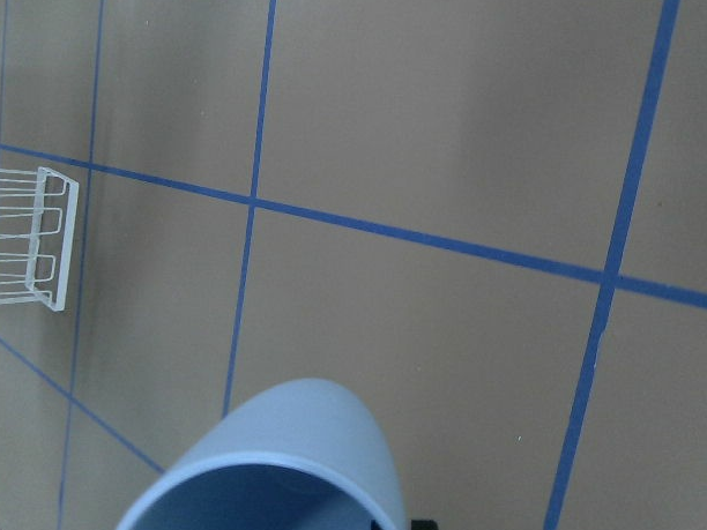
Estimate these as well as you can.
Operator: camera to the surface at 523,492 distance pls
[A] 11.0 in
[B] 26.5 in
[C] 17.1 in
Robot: C
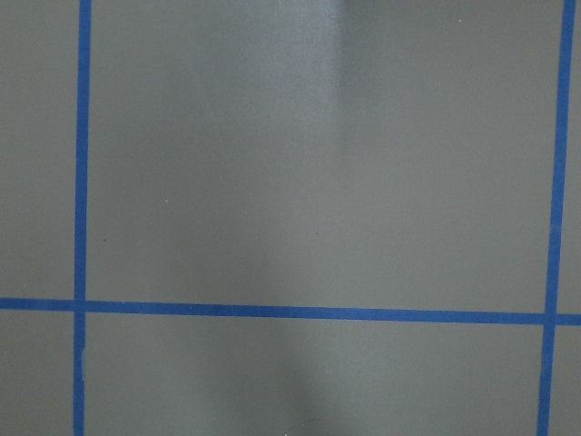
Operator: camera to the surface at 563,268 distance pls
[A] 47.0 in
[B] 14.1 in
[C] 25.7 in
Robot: B
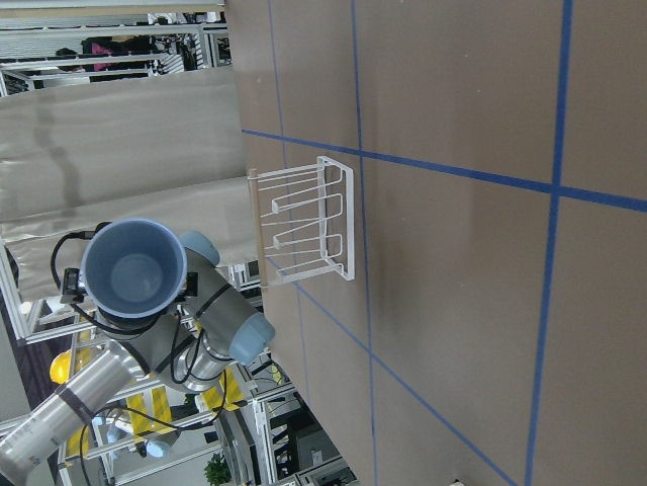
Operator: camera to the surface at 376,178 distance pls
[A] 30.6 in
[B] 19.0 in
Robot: A
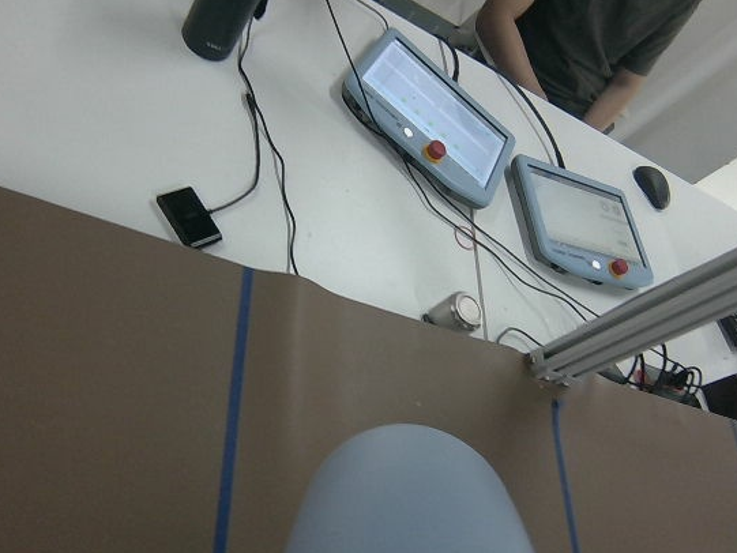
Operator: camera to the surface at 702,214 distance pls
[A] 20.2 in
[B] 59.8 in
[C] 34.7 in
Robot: B
